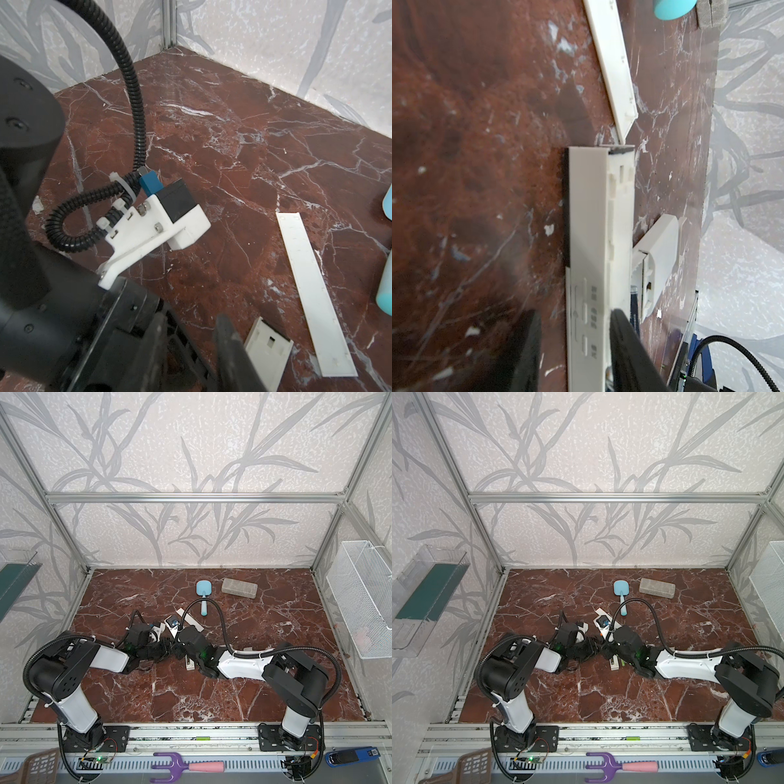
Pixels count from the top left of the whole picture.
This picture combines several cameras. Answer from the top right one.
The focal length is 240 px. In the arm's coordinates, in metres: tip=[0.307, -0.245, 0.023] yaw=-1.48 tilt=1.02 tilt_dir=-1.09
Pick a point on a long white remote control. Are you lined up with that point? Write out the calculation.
Long white remote control: at (589, 239)
Going straight down, the gripper lands at: (542, 311)
Gap right in the picture ~ 0.010 m
Gap up in the picture ~ 0.030 m
Picture right, in the arm's axes = (cos(yaw), sin(yaw)) = (cos(-1.48), sin(-1.48)) = (0.091, -0.996)
Picture up, in the arm's axes = (-sin(yaw), cos(yaw)) = (0.996, 0.091)
Move = gap right * picture right + gap up * picture up = 0.010 * (0.091, -0.996) + 0.030 * (0.996, 0.091) = (0.031, -0.007) m
Goal = tip + move = (0.307, -0.245) + (0.031, -0.007) = (0.338, -0.252) m
Length of the move = sqrt(0.031**2 + (-0.007)**2) = 0.032 m
Lined up (within 0.02 m)? 0.032 >= 0.02, so no
